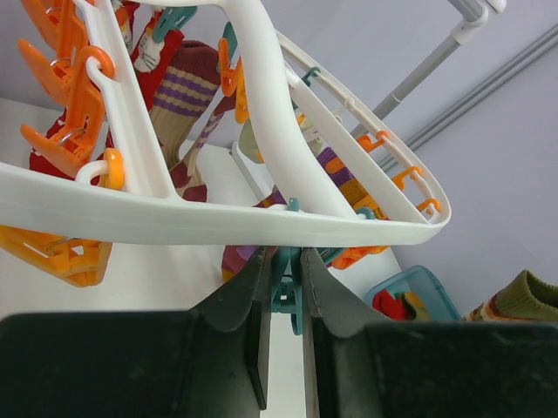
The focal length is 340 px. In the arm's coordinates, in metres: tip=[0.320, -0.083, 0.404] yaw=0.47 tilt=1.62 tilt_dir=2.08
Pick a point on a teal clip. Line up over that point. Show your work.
Teal clip: pixel (286, 292)
Spot straight below the gripper: (285, 253)
Offset right in the picture ≈ 0.001 m
Offset up in the picture ≈ -0.017 m
Picture right, in the arm's axes = (cos(yaw), sin(yaw)) = (cos(0.47), sin(0.47)) = (0.892, 0.453)
Picture up, in the arm's axes = (-sin(yaw), cos(yaw)) = (-0.453, 0.892)
Move = offset right * picture right + offset up * picture up = 0.001 * (0.892, 0.453) + (-0.017) * (-0.453, 0.892) = (0.009, -0.015) m
Target = tip + move = (0.320, -0.083) + (0.009, -0.015) = (0.329, -0.098) m
Length of the move = sqrt(0.009^2 + (-0.015)^2) = 0.017 m
Lined up to begin with (within 0.02 m)? 0.017 < 0.02, so yes
